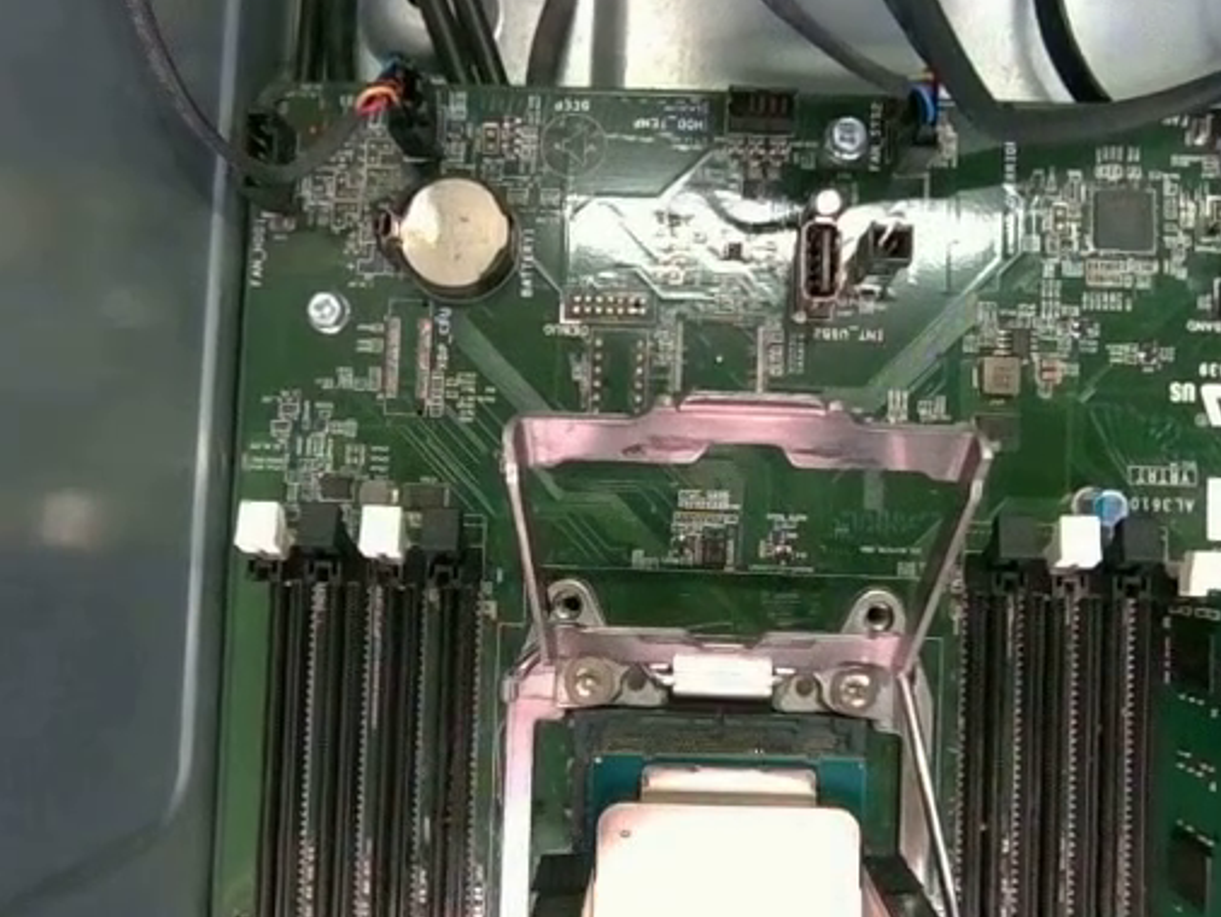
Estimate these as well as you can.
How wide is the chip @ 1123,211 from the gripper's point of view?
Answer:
0.5 in
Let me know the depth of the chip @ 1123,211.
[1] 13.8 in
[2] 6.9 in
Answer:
2
